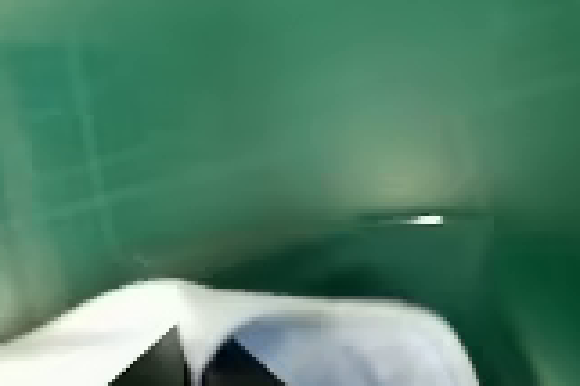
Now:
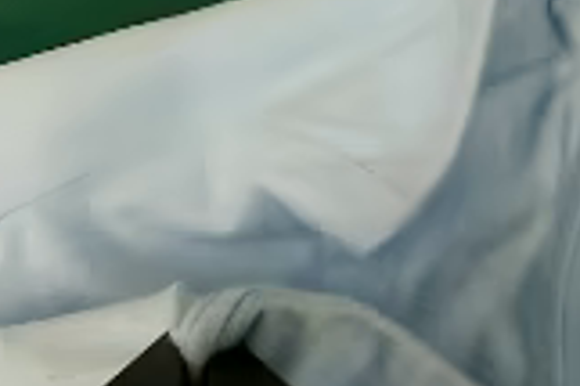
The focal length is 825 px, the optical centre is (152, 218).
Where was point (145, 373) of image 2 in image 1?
on the gripper
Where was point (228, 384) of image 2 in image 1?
on the gripper
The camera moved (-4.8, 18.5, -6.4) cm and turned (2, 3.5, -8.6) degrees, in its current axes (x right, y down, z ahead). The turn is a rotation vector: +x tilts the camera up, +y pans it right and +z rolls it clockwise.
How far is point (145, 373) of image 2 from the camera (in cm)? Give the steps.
Match in image 1: it moves with the camera, so can't triangulate
Depth by eye ~ 13.9 cm
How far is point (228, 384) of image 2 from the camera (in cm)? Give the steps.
Match in image 1: it moves with the camera, so can't triangulate
Depth by eye ~ 13.4 cm
